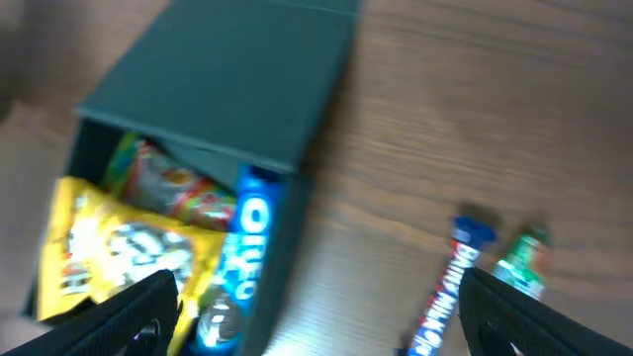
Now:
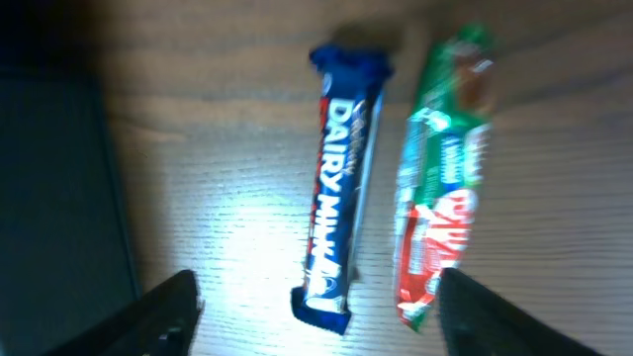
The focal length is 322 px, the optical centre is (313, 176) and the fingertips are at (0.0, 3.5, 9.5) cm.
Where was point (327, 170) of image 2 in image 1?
[447, 279]
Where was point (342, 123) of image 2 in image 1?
[469, 259]
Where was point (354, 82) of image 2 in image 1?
[478, 239]
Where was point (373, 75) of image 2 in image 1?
[487, 238]
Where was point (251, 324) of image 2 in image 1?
out of view
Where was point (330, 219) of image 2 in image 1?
[445, 309]
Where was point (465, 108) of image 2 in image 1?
[533, 271]
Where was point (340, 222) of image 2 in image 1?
[448, 312]
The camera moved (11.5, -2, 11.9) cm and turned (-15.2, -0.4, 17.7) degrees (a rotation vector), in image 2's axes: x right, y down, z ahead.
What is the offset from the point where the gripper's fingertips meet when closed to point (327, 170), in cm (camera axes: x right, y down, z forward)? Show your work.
Match in image 1: (447, 279)
Lens distortion: small
With the camera's turn undone = (447, 279) rotated by (15.2, 0.4, -17.7) degrees = (457, 148)
Parallax in x = 457 - 327 = 130 px
Pixels from centre = 457 - 313 = 144 px
Depth = (focal length * move right - pixels from centre * move ahead) / parallax = (322 * 11.5 - 144 * 11.9) / 130 = (3703 - 1713.6) / 130 = 1989.4 / 130 = 15.3 cm
Right of the camera = (x - centre x) * depth / focal length = (327 - 313) * 15.3 / 322 = 0.7 cm
Down from the camera = (y - centre y) * depth / focal length = (170 - 176) * 15.3 / 322 = -0.3 cm
Offset = (right, down, depth) - fingertips = (0.7, -0.3, 15.3) - (0.0, 3.5, 9.5) = (0.7, -3.8, 5.8) cm
Between the fingers? no
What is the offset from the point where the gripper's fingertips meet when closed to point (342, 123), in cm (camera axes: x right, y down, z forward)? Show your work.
Match in image 1: (469, 259)
Lens distortion: small
With the camera's turn undone = (469, 259) rotated by (15.2, 0.4, -17.7) degrees = (474, 123)
Parallax in x = 474 - 342 = 132 px
Pixels from centre = 474 - 313 = 161 px
Depth = (focal length * move right - pixels from centre * move ahead) / parallax = (322 * 11.5 - 161 * 11.9) / 132 = (3703 - 1915.9) / 132 = 1787.1 / 132 = 13.5 cm
Right of the camera = (x - centre x) * depth / focal length = (342 - 313) * 13.5 / 322 = 1.2 cm
Down from the camera = (y - centre y) * depth / focal length = (123 - 176) * 13.5 / 322 = -2.2 cm
Offset = (right, down, depth) - fingertips = (1.2, -2.2, 13.5) - (0.0, 3.5, 9.5) = (1.2, -5.7, 4.0) cm
Between the fingers? no
